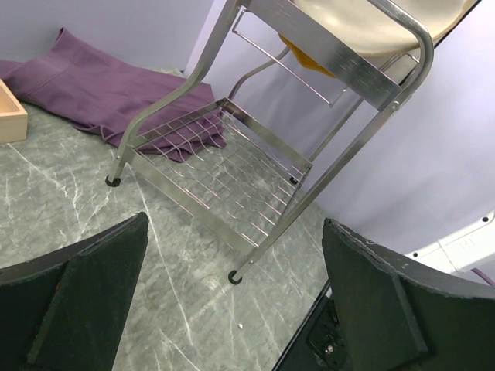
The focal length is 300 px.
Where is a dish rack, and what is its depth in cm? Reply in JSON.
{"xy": [241, 188], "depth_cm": 67.0}
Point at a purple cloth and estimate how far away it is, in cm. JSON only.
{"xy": [81, 84], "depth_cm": 55.9}
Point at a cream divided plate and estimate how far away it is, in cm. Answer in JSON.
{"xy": [354, 21], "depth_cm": 29.5}
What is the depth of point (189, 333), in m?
0.40
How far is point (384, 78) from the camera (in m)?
0.29
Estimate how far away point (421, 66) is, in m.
0.27
